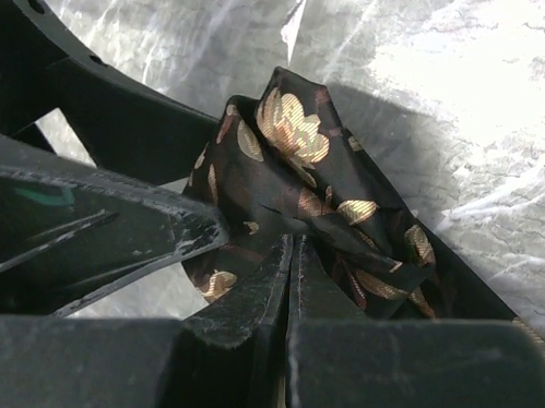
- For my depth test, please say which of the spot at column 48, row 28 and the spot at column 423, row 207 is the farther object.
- The spot at column 48, row 28 is further away.
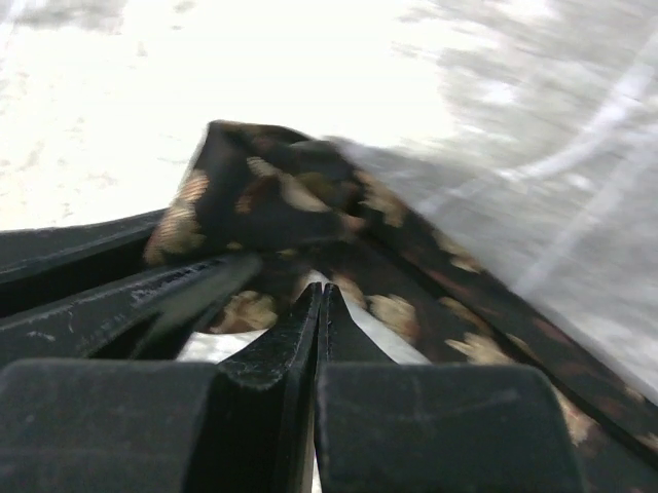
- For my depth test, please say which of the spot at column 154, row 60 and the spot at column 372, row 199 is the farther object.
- The spot at column 154, row 60 is further away.
